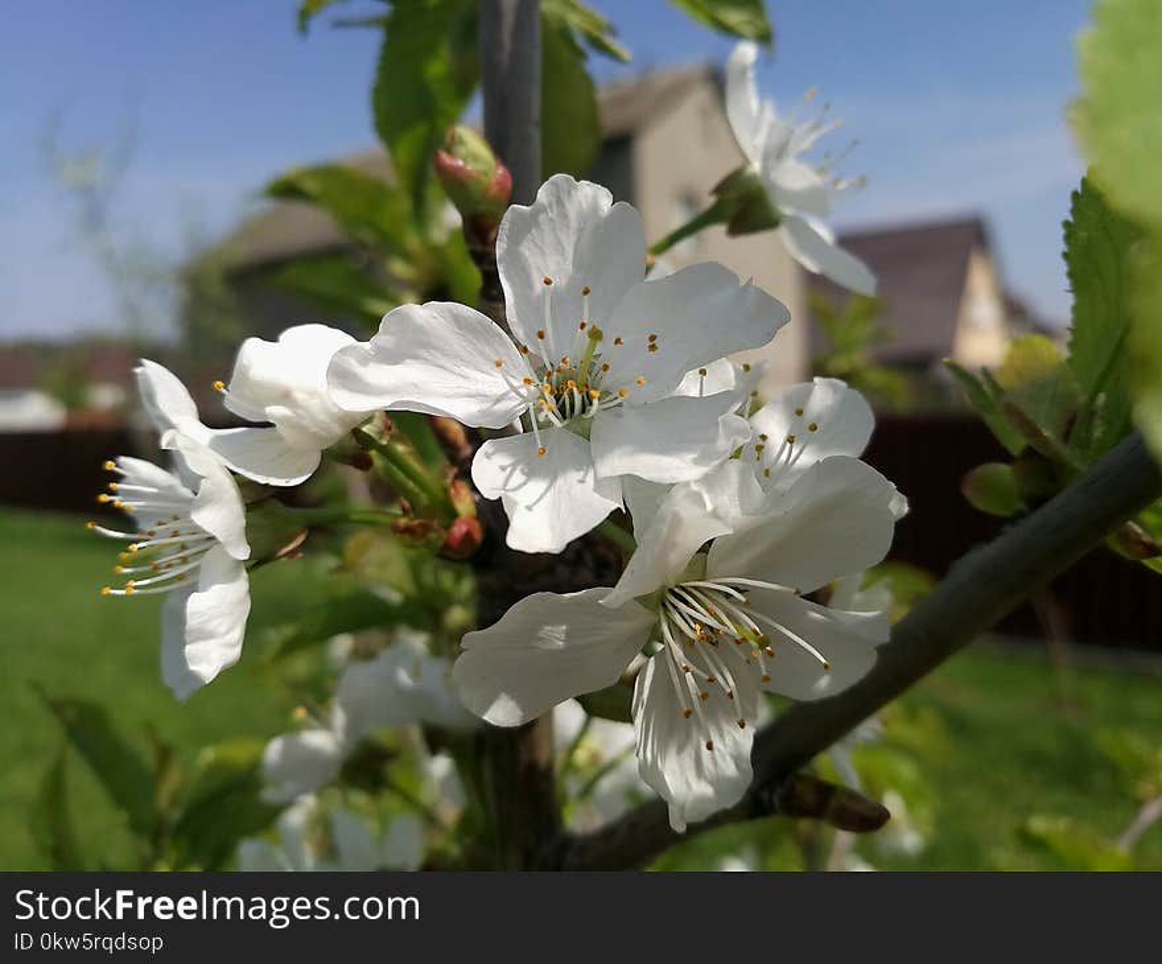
> To pick up the cluster of white flowers seen at (x=555, y=481), how wide is it across? Roughly is fine. Answer in a sentence.
The breadth of the cluster of white flowers seen at (x=555, y=481) is about 2 inches.
> 0.9 inches of clearance, enough for the white cherry blossom seen at (x=569, y=365)?
no
> distance from camera to the white cherry blossom seen at (x=569, y=365)? Roughly is fine. Answer in a sentence.
From the viewpoint of this photo, the white cherry blossom seen at (x=569, y=365) is 5 inches away.
